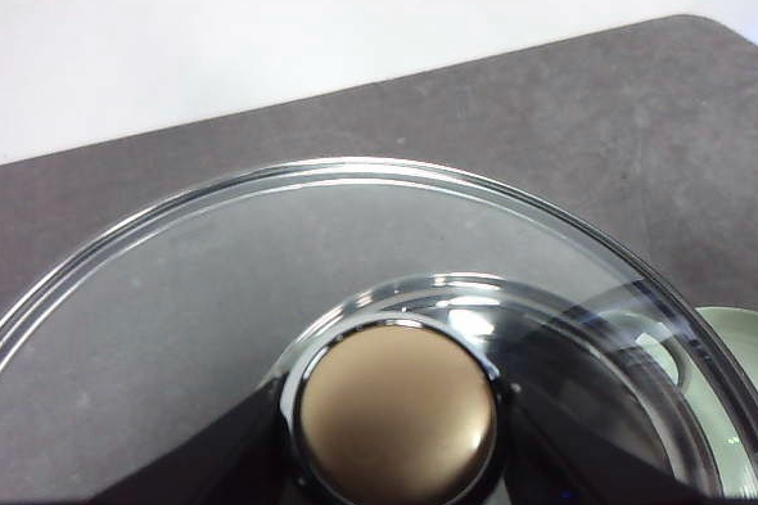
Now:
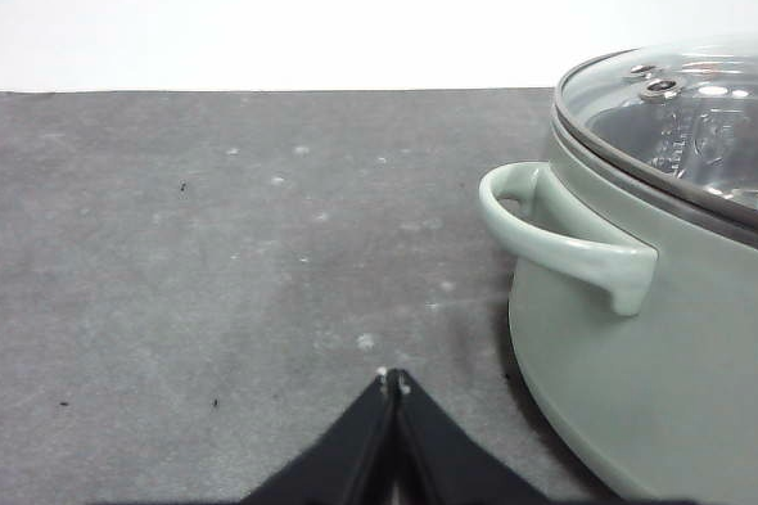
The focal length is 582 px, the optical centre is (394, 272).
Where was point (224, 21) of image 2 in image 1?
out of view
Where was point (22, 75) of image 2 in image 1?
out of view
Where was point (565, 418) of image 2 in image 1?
out of view
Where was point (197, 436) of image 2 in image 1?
out of view
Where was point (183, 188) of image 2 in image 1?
out of view
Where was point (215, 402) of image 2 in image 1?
out of view
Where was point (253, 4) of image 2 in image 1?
out of view
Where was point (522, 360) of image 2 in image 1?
out of view
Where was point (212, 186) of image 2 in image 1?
out of view
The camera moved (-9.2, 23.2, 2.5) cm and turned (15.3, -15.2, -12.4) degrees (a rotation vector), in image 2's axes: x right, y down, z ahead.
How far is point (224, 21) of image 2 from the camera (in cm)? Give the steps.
Match in image 1: out of view, so can't triangulate
Depth by eye: about 68.4 cm
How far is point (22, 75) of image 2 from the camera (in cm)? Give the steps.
Match in image 1: out of view, so can't triangulate
Depth by eye: about 69.7 cm
